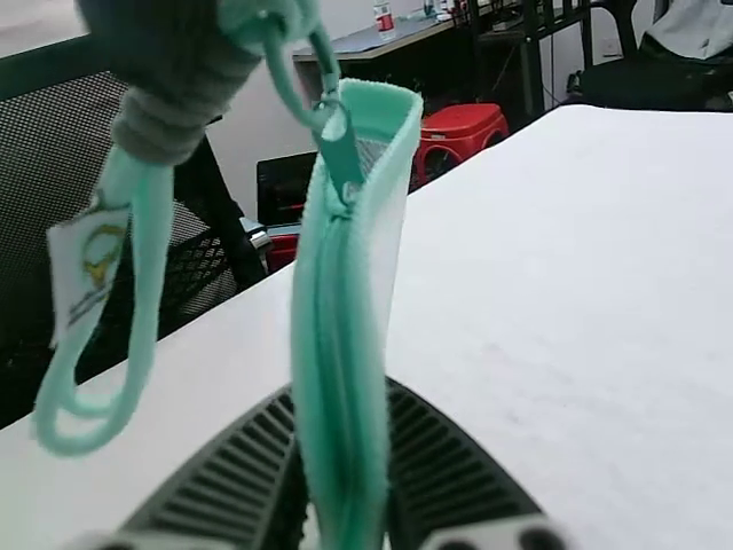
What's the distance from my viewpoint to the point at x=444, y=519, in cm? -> about 8.4cm
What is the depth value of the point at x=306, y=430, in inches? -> about 3.9in
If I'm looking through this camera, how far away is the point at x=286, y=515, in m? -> about 0.089m
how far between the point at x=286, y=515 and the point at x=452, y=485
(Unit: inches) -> about 1.1in
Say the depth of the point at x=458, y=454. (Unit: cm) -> about 9.7cm
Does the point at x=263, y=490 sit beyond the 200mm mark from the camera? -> no
